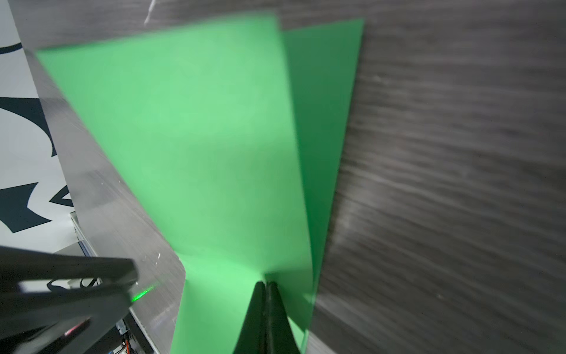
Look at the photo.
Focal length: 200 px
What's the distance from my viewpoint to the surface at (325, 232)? about 7.0 cm
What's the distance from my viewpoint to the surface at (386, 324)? about 6.5 cm
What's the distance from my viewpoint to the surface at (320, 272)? about 7.6 cm
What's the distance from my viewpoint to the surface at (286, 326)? about 6.6 cm
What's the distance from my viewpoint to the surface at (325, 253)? about 7.2 cm
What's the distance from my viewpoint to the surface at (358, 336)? about 7.3 cm
